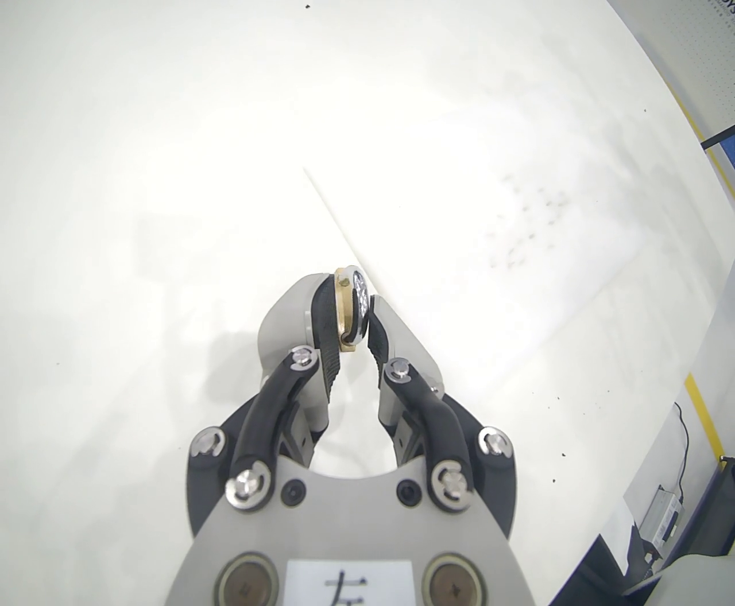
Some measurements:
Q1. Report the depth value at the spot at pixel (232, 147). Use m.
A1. 0.174 m

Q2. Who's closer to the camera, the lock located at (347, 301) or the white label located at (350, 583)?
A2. the white label

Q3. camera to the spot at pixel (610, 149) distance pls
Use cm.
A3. 29.2 cm

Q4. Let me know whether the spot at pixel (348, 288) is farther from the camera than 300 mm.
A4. no

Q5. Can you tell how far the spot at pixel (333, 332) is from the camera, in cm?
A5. 11.2 cm

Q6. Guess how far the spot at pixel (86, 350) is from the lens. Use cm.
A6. 13.6 cm

